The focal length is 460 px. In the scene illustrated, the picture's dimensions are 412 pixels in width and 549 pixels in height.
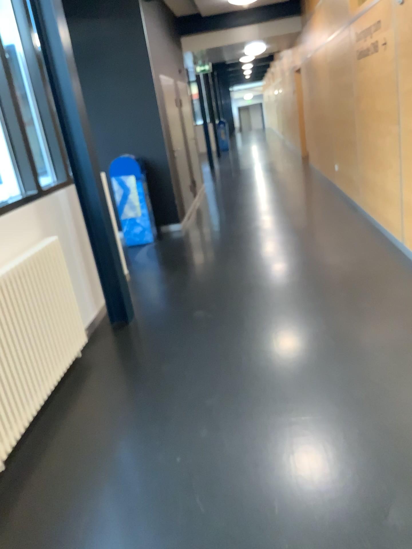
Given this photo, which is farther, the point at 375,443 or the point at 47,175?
the point at 47,175

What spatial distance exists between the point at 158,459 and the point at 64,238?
176 cm

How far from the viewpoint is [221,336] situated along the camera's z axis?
3.11 m

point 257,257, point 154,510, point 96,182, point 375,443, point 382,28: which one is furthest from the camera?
point 257,257

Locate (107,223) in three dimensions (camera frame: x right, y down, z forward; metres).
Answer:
(-0.71, -0.33, 3.39)

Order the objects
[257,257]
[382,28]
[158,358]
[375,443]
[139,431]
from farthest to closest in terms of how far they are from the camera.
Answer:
[257,257], [382,28], [158,358], [139,431], [375,443]

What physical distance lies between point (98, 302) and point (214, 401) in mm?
1565

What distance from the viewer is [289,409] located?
2246mm

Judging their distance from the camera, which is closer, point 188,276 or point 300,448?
point 300,448

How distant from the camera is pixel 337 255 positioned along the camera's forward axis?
4.27 m

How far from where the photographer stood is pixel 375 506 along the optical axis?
1.66m

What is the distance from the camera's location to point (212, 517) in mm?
1730

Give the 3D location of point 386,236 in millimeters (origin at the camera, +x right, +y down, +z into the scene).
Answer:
(1765, -318, 4516)

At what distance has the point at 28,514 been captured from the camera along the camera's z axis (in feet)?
6.15

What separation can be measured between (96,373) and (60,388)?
230 millimetres

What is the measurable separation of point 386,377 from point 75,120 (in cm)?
248

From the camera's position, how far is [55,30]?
9.97ft

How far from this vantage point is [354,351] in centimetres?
264

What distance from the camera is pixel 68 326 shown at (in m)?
2.86

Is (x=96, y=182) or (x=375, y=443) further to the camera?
(x=96, y=182)

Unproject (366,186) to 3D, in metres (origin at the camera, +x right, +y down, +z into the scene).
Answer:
(1.65, -0.84, 4.73)

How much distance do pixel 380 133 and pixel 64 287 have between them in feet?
10.1

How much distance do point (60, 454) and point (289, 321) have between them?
5.44 feet
